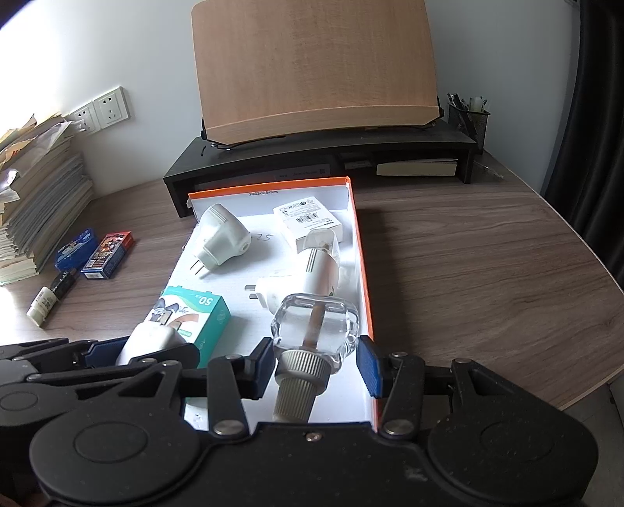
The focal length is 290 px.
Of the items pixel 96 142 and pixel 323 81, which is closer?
pixel 323 81

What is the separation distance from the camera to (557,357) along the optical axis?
7.95 inches

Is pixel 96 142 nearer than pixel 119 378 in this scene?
No

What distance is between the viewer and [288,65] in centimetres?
36.9

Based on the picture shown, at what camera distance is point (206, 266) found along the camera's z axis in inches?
12.54

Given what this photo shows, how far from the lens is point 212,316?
0.248 metres

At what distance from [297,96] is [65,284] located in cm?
47.5

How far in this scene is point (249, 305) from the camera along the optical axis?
289 mm

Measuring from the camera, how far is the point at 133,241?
40.6 cm

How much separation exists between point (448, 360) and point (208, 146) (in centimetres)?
48.5

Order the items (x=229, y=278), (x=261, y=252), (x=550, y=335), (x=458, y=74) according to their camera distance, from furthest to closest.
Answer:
(x=458, y=74) > (x=261, y=252) > (x=229, y=278) > (x=550, y=335)

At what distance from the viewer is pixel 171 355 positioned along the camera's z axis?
0.491ft

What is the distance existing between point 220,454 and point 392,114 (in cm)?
47.9

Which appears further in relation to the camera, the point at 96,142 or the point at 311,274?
the point at 96,142

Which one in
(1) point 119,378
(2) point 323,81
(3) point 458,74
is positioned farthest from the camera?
(3) point 458,74

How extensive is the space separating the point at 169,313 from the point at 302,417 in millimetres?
191

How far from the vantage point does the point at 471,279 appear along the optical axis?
28.7 centimetres

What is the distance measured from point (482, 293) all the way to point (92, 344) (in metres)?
0.344

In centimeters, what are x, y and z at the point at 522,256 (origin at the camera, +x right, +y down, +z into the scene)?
(26.4, -2.1, 30.1)

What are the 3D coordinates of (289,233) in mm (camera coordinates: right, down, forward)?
(-29, -45, 328)

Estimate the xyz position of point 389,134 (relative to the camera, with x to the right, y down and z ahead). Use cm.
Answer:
(11.6, -21.5, 40.4)

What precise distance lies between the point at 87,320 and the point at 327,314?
0.343m

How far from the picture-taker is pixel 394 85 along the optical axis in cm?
38.9
